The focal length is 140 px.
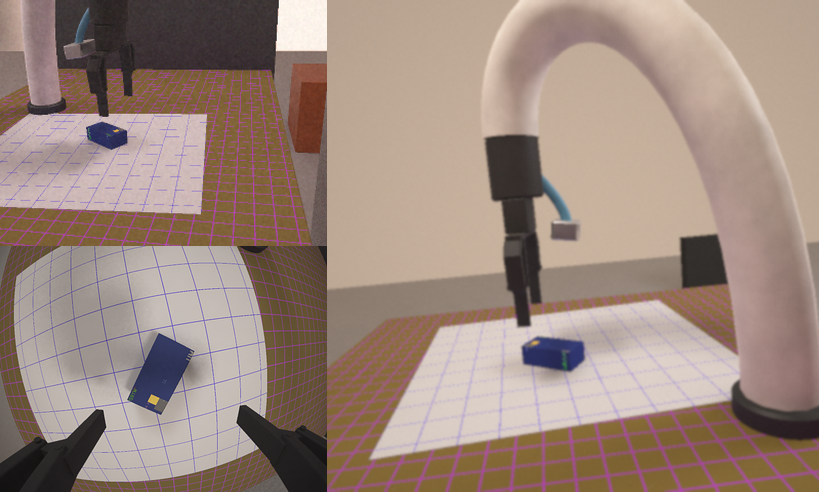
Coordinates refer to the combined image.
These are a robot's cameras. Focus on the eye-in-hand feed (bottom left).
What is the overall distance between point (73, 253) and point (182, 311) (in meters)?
0.184

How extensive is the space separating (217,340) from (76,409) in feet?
0.682

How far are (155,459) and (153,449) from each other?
0.074ft

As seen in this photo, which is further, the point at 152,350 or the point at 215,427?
the point at 215,427

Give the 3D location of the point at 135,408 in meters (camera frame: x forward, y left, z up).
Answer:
(0.172, 0.035, -0.049)

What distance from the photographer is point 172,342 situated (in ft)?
0.441

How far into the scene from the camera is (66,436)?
175 mm

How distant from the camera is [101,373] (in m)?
0.162

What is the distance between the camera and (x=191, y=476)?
0.201 m

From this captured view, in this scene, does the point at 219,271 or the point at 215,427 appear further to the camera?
the point at 215,427

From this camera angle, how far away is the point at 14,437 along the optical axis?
0.893m

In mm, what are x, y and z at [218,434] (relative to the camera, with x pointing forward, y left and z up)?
(186, -82, -97)

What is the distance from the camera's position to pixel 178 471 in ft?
0.640

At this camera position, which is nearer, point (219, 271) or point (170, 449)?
point (219, 271)

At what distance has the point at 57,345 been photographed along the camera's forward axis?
15.2 centimetres

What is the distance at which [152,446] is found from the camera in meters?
0.183

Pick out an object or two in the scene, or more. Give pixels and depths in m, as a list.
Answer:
- box (160,374): 0.139 m

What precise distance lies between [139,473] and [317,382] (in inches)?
16.52
